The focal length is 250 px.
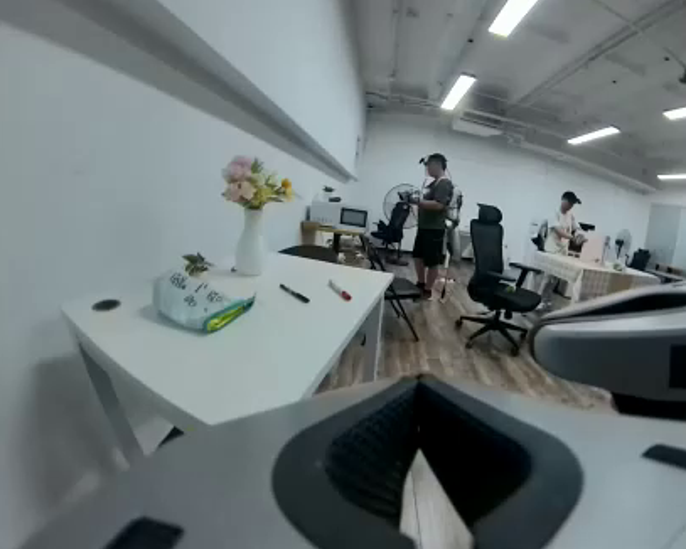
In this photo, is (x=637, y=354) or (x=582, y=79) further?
(x=582, y=79)

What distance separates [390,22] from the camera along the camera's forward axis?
2031mm

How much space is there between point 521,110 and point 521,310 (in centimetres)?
427.8

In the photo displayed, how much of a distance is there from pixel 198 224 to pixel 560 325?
1.231 metres

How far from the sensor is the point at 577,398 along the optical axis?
3.515 ft

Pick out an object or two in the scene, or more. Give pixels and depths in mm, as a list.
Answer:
- pouch [203,302]: 512 mm

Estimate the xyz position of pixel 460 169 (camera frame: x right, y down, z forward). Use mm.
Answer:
(2251, -2103, 4357)

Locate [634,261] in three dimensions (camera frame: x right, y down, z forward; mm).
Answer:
(6747, -157, 3487)

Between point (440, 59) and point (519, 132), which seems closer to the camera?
point (440, 59)

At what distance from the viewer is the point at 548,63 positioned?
195.3cm

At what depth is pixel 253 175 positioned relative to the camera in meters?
0.655

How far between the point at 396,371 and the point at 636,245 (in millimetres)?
7015

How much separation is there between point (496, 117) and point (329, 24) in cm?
354.6

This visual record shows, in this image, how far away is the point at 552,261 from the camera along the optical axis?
74.90 inches

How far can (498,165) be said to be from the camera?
4.164 m

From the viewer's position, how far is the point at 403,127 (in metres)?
4.443

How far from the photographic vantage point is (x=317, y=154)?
244.6 centimetres

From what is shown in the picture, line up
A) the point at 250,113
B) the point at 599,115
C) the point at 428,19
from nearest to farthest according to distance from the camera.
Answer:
the point at 250,113 → the point at 428,19 → the point at 599,115
